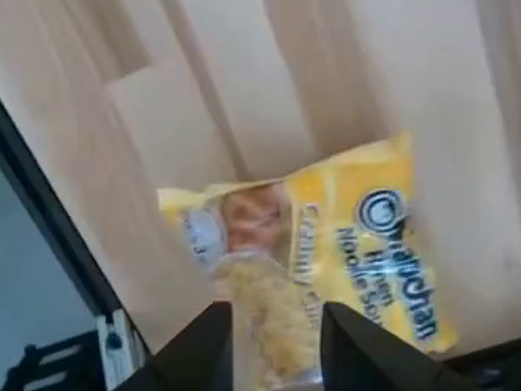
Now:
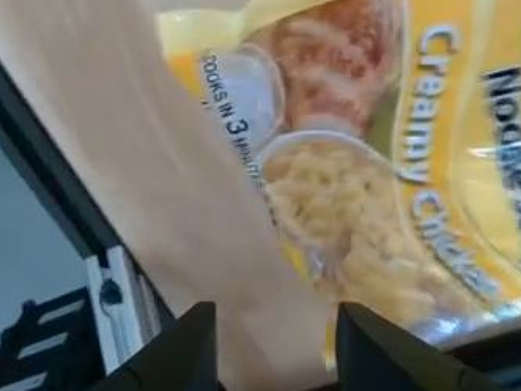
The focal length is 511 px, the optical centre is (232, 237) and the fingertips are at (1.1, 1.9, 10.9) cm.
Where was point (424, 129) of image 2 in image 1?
[307, 254]
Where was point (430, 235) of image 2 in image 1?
[313, 314]
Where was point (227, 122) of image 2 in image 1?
[194, 247]
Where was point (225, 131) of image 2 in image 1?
[193, 251]
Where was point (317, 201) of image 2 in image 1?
[246, 291]
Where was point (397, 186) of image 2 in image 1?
[293, 285]
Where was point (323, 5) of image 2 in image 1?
[248, 189]
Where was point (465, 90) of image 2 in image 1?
[326, 235]
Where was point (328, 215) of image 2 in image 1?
[252, 300]
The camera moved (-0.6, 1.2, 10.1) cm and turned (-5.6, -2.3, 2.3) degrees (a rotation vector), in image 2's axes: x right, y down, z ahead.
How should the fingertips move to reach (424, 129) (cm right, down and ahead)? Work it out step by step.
Match in image 1: (307, 254)
Lens distortion: small
Without the rotation = (307, 254) rotated by (5.6, 2.3, -2.3) degrees = (328, 200)
Parallax in x = 328 - 424 = -96 px
Pixels from centre = 328 - 232 = 96 px
Depth = (focal length * move right - pixels from centre * move ahead) / parallax = (511 * (-0.6) - 96 * 10.1) / (-96) = (-306.6 - 969.6) / (-96) = -1276.2 / (-96) = 13.3 cm
Right of the camera = (x - centre x) * depth / focal length = (424 - 232) * 13.3 / 511 = 5.0 cm
Down from the camera = (y - centre y) * depth / focal length = (129 - 237) * 13.3 / 511 = -2.8 cm
From the fingertips = (right, down, depth) - fingertips = (5.0, -2.8, 13.3) - (1.1, 1.9, 10.9) = (3.9, -4.7, 2.4) cm
Would the fingertips close on that exact spot? no
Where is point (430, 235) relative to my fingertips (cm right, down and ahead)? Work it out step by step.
Match in image 1: (313, 314)
Lens distortion: small
Without the rotation = (313, 314) rotated by (5.6, 2.3, -2.3) degrees = (335, 260)
Parallax in x = 335 - 430 = -95 px
Pixels from centre = 335 - 232 = 103 px
Depth = (focal length * move right - pixels from centre * move ahead) / parallax = (511 * (-0.6) - 103 * 10.1) / (-95) = (-306.6 - 1040.3) / (-95) = -1346.9 / (-95) = 14.2 cm
Right of the camera = (x - centre x) * depth / focal length = (430 - 232) * 14.2 / 511 = 5.5 cm
Down from the camera = (y - centre y) * depth / focal length = (235 - 237) * 14.2 / 511 = -0.1 cm
From the fingertips = (right, down, depth) - fingertips = (5.5, -0.1, 14.2) - (1.1, 1.9, 10.9) = (4.4, -2.0, 3.3) cm
Would the fingertips close on that exact spot? no
